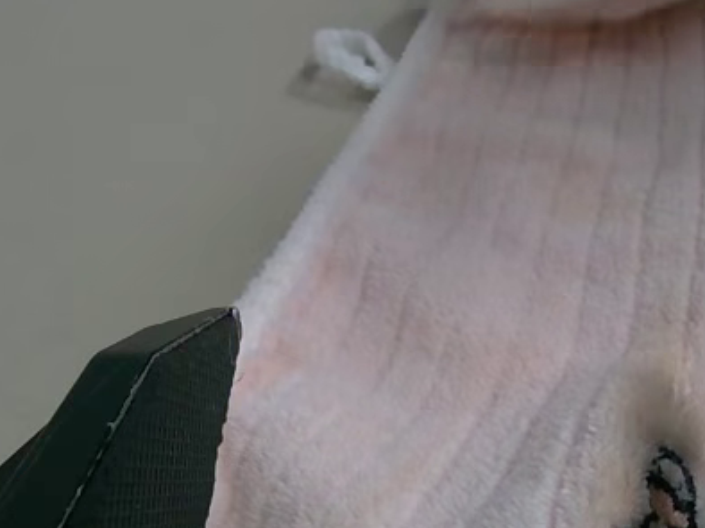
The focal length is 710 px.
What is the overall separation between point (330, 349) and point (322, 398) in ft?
0.045

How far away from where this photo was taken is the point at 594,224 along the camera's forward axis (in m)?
0.158

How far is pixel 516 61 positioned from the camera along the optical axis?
220 millimetres

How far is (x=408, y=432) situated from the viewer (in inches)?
4.59

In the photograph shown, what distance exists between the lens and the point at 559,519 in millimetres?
88

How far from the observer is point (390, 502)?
0.102 metres

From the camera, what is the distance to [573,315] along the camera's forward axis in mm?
135

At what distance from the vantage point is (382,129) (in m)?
0.201

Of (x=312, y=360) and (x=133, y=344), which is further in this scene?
(x=312, y=360)

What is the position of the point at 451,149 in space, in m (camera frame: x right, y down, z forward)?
(0.027, -0.031, 0.191)

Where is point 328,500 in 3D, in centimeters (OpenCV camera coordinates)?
(-0.3, 3.5, 10.4)

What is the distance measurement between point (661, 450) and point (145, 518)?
0.068 meters

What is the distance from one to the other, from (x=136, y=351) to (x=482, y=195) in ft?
0.368

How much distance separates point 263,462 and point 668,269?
3.54 inches

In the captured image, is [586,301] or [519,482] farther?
[586,301]

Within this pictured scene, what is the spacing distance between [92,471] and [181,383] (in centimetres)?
2.0

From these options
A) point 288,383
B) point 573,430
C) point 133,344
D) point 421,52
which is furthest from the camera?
point 421,52

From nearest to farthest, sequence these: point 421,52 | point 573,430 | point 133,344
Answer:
point 133,344 → point 573,430 → point 421,52

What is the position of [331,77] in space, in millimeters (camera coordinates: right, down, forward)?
(-7, -67, 254)

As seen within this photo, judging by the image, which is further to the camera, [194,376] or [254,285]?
[254,285]

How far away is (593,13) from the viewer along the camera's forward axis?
0.730ft

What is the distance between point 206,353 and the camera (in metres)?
0.091

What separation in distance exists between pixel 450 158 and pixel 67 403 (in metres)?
0.135
